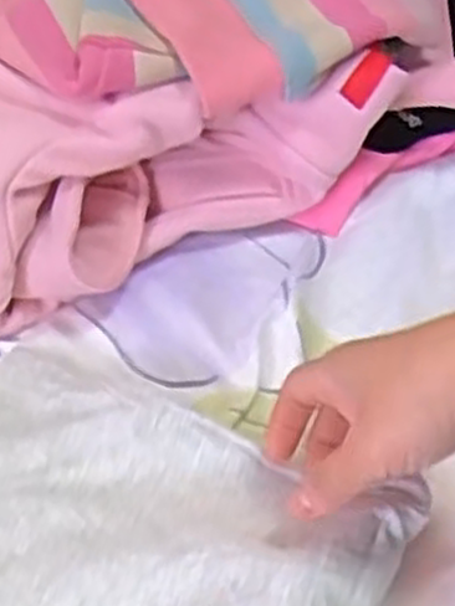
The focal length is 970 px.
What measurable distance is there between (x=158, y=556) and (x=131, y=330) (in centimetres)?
16.4

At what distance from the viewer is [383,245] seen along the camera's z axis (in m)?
0.573

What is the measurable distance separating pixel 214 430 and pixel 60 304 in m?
0.135

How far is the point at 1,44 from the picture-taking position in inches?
21.67

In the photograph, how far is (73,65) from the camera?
52.1cm

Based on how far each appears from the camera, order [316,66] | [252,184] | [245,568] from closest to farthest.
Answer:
[245,568] → [316,66] → [252,184]

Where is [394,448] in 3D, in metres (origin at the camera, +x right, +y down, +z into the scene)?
(0.061, 0.054, 0.356)

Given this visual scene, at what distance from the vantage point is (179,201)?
1.873ft

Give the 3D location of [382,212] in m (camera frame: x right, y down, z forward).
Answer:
(0.094, -0.055, 0.585)

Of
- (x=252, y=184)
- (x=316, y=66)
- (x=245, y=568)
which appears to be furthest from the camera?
(x=252, y=184)

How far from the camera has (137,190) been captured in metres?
0.568

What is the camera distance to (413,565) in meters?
0.444

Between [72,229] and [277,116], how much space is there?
13.1 cm

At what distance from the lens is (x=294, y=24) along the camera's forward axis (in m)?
0.537

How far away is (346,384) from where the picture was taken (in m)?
0.377

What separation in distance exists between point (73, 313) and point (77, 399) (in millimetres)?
68

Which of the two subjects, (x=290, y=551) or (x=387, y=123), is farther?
(x=387, y=123)

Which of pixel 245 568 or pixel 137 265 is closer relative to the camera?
pixel 245 568

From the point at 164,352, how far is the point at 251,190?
0.365 feet

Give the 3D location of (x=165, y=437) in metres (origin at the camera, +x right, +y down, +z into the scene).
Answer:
(-0.031, 0.067, 0.482)

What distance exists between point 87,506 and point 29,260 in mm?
146

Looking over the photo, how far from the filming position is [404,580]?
0.441m
